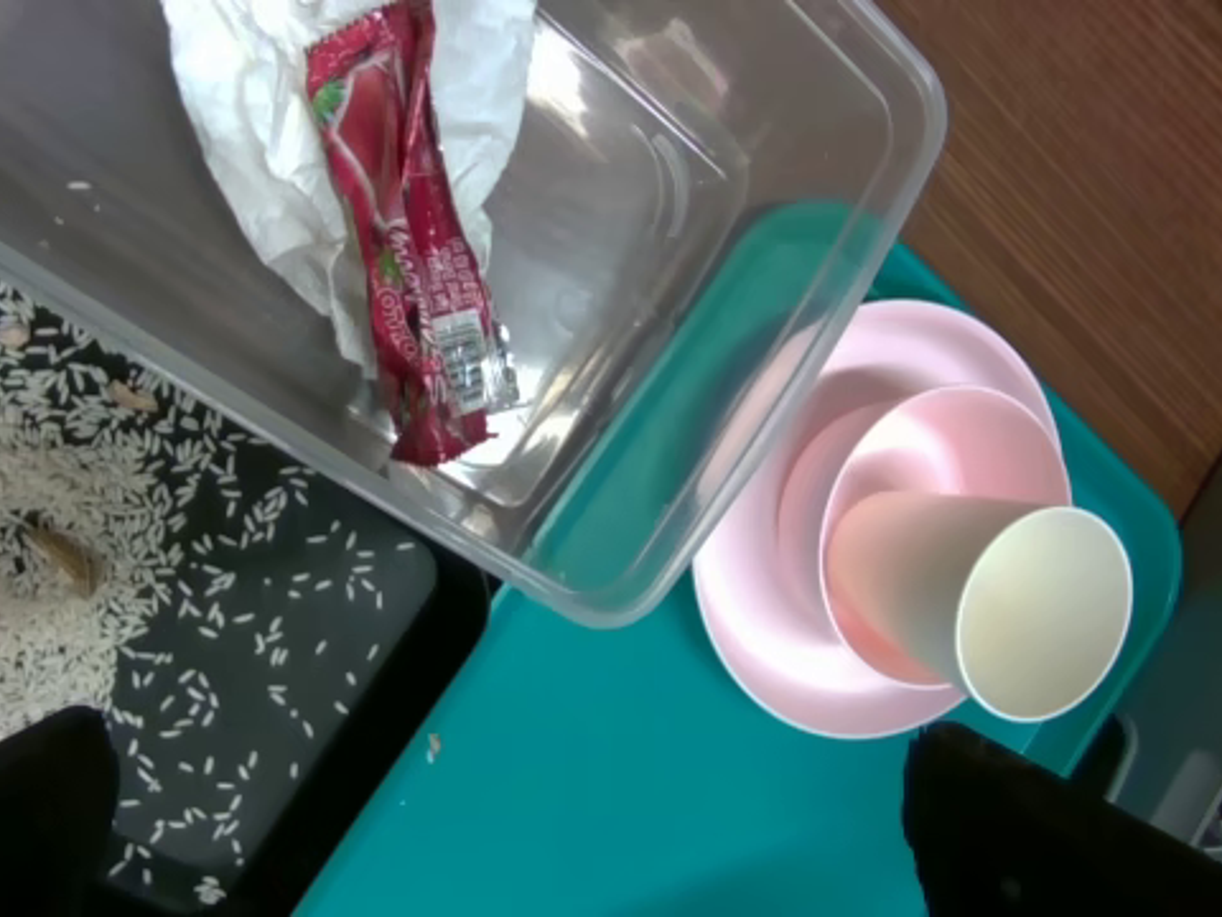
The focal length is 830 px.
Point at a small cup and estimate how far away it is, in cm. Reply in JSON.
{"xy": [989, 582], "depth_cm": 29.0}
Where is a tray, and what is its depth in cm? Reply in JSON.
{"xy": [617, 793], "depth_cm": 34.8}
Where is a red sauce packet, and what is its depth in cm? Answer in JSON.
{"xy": [372, 59], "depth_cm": 24.4}
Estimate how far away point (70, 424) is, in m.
0.271
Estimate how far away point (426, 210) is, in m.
0.255
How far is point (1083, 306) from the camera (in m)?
0.392
